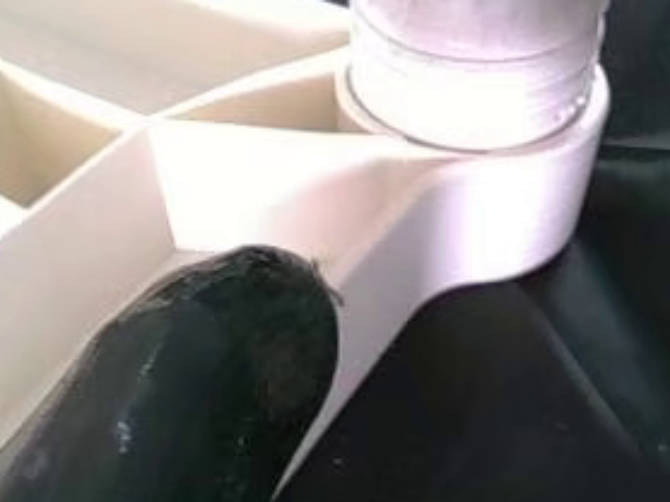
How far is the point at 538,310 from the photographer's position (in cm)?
19.4

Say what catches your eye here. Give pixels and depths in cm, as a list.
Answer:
- corner socket [459, 182]: 17.2 cm

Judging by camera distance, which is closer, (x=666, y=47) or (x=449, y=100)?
(x=449, y=100)

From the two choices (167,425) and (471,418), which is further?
(471,418)

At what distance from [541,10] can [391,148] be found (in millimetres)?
35

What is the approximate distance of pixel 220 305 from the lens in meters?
0.084

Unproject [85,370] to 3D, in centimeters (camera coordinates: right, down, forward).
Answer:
(-1.7, 0.8, 7.2)

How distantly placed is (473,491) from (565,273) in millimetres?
58

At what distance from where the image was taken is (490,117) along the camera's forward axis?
167 mm

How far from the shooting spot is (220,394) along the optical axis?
75 millimetres

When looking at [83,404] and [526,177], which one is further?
[526,177]

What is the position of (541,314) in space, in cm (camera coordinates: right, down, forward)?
(4.2, 1.3, 19.3)

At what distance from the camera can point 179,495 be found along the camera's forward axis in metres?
0.067

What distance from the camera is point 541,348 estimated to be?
0.186m

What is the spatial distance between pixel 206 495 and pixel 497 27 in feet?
0.355

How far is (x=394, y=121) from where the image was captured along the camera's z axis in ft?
0.566

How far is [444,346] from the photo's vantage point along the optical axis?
0.188m
